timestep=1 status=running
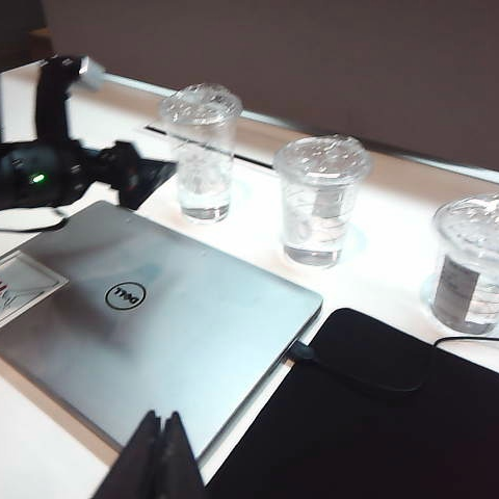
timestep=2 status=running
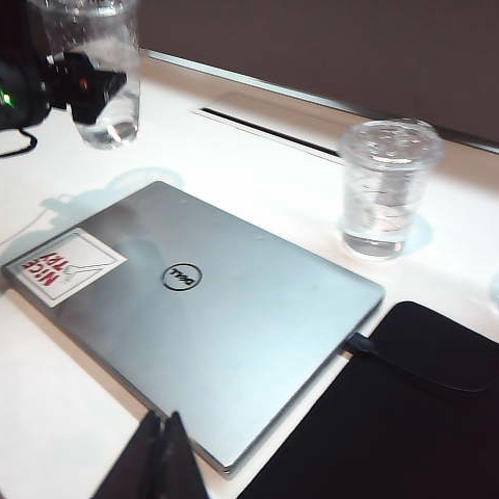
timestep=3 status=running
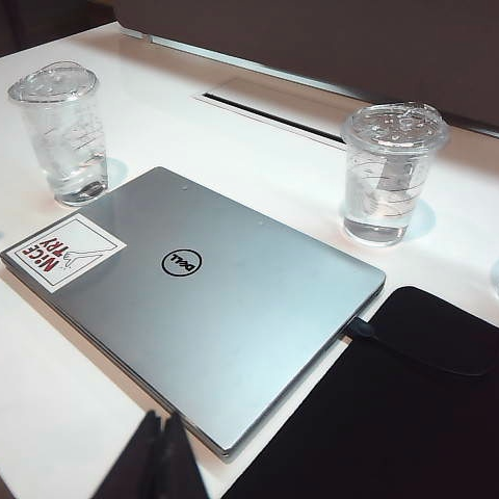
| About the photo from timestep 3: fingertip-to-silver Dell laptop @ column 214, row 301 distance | 332 mm |
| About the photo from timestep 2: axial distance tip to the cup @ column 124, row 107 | 421 mm |
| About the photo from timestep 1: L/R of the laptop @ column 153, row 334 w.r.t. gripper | left |
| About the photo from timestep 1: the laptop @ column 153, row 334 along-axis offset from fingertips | 262 mm |
